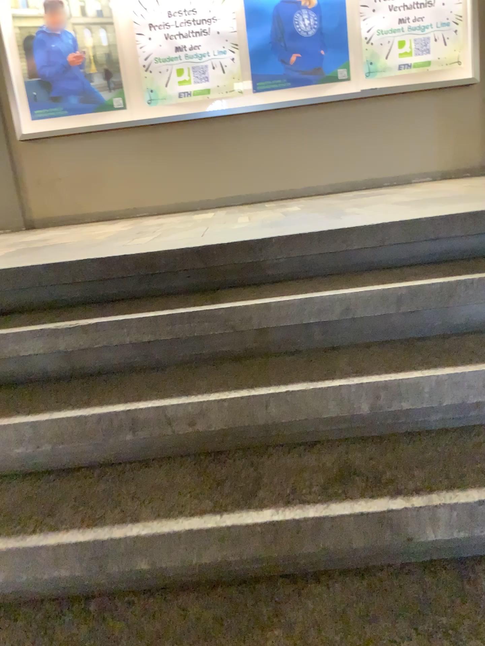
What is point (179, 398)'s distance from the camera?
1364mm

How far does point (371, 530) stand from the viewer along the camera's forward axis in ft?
3.65

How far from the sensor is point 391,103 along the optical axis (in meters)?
4.67

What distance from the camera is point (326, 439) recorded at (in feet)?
4.57

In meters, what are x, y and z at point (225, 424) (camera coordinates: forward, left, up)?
(1.37, 0.04, -0.28)

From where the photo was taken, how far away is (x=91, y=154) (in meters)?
4.70

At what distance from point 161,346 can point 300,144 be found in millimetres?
3591

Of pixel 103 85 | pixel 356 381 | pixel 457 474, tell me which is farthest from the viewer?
pixel 103 85

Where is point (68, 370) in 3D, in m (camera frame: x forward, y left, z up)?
(1.63, 0.53, -0.17)

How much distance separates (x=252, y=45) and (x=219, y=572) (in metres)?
4.39

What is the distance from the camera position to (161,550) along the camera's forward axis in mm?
1120

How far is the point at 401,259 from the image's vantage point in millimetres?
1831

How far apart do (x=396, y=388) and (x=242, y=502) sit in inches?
18.6

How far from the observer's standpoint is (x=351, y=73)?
4555 millimetres

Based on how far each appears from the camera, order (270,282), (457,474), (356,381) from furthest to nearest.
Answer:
(270,282) → (356,381) → (457,474)

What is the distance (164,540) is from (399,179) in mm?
4296

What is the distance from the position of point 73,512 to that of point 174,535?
0.26m

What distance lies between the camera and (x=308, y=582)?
1115mm

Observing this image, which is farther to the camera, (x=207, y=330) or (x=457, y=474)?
(x=207, y=330)

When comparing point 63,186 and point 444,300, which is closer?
point 444,300

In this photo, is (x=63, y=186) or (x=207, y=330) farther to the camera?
(x=63, y=186)

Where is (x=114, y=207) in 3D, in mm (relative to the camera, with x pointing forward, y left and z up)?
(4871, 1158, 990)

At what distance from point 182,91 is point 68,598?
426cm
